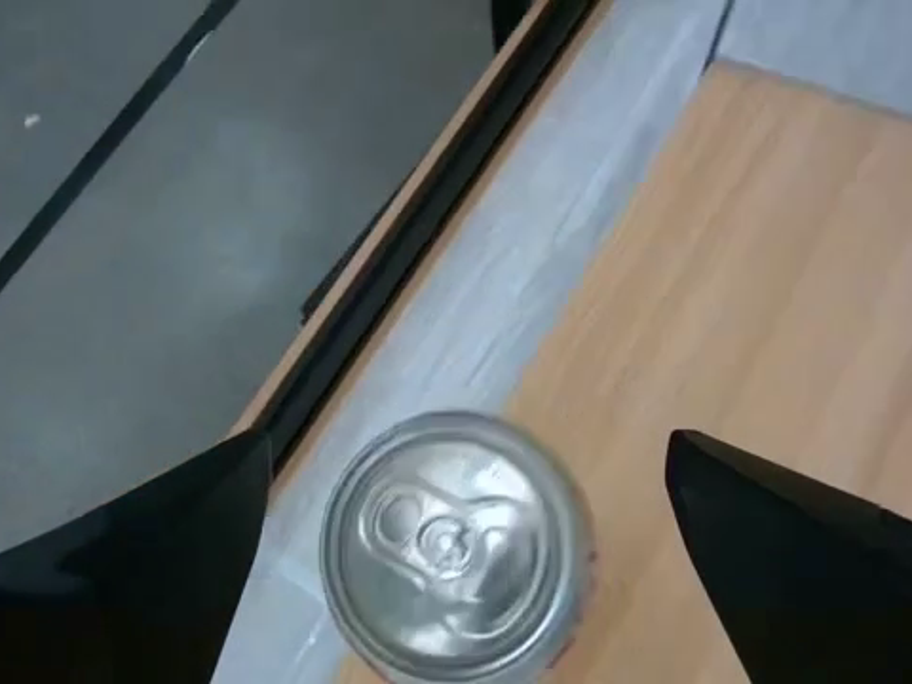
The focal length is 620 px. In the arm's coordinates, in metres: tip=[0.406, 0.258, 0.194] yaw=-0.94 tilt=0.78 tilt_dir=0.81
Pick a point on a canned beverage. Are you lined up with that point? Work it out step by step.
Canned beverage: at (453, 531)
Spot straight below the gripper: (474, 480)
Gap right in the image ≈ -0.005 m
Gap up in the image ≈ -0.010 m
Image right, in the arm's axes = (cos(yaw), sin(yaw)) = (cos(-0.94), sin(-0.94)) = (0.590, -0.808)
Image up, in the arm's axes = (-sin(yaw), cos(yaw)) = (0.808, 0.590)
Move = gap right × image right + gap up × image up = -0.005 × (0.590, -0.808) + (-0.010) × (0.808, 0.590) = (-0.011, -0.002) m
New position = tip + move = (0.406, 0.258) + (-0.011, -0.002) = (0.395, 0.256) m
Distance to move = √((-0.011)² + (-0.002)²) = 0.011 m
Lined up (within 0.02 m)? 0.011 < 0.02, so yes
